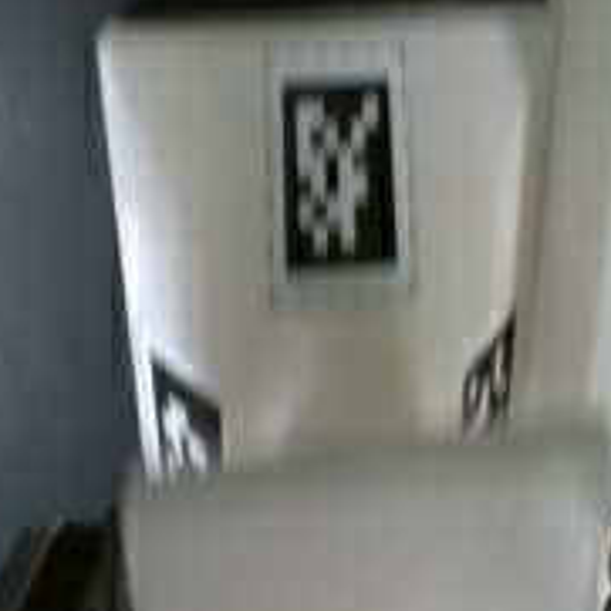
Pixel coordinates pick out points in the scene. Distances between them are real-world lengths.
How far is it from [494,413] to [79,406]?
0.302 ft

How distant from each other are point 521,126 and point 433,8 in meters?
0.022

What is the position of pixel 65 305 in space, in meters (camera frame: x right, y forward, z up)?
(-0.052, 0.118, 0.000)

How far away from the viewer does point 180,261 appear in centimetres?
10.0

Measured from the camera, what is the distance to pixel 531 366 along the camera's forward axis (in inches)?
4.37

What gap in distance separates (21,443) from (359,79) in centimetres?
9.1

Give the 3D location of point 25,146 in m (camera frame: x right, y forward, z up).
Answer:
(-0.056, 0.109, 0.018)

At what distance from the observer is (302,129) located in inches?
3.72

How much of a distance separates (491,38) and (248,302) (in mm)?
52

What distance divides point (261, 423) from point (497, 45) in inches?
2.32

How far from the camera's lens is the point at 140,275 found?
10.3 centimetres

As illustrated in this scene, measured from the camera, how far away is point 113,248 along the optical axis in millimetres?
115

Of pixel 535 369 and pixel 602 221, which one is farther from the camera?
pixel 535 369

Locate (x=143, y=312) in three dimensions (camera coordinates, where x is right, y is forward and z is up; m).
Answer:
(-0.031, 0.105, -0.001)

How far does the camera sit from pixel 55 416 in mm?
125

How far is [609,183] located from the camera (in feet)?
0.278

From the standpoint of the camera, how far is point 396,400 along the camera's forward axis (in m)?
0.106

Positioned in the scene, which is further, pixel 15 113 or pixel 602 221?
pixel 15 113

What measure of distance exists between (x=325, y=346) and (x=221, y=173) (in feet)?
0.088

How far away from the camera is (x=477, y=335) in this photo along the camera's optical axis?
105mm
